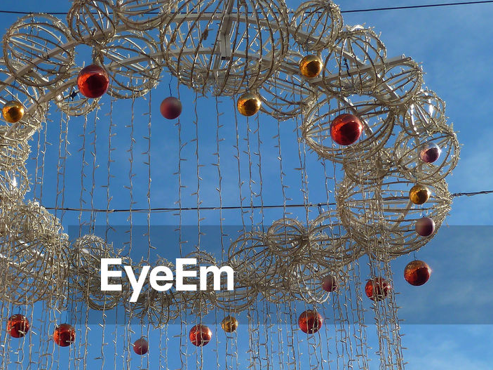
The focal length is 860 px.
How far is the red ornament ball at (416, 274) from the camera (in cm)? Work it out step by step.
Edges: (403, 272), (431, 272)
Actual size ≈ 13.7 cm
Apparent size = 431 - 403 = 28 px
Distance = focal length × actual size / apparent size = 860 × 13.7 / 28 = 420.8 cm
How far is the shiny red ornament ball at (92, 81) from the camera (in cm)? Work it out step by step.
Edges: (92, 64), (92, 98)
Actual size ≈ 14.0 cm
Apparent size = 98 - 64 = 34 px
Distance = focal length × actual size / apparent size = 860 × 14.0 / 34 = 354.1 cm
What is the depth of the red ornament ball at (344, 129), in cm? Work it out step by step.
Edges: (330, 129), (363, 129)
Actual size ≈ 13.8 cm
Apparent size = 363 - 330 = 33 px
Distance = focal length × actual size / apparent size = 860 × 13.8 / 33 = 359.6 cm
